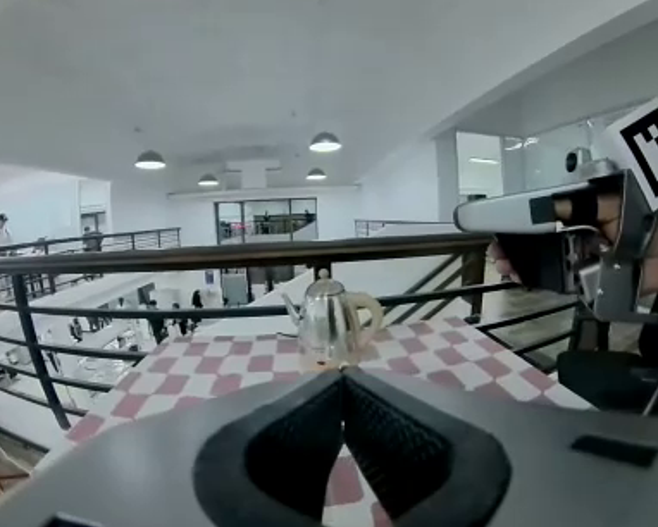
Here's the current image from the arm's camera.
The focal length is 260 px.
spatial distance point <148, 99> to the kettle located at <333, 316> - 513 centimeters
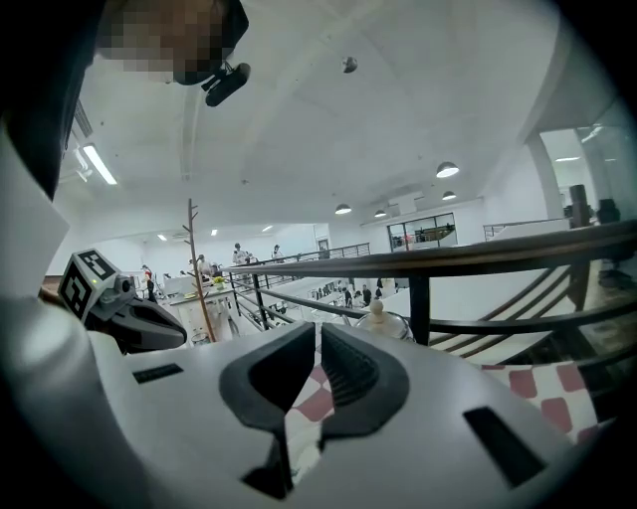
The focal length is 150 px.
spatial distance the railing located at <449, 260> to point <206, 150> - 404 centimeters
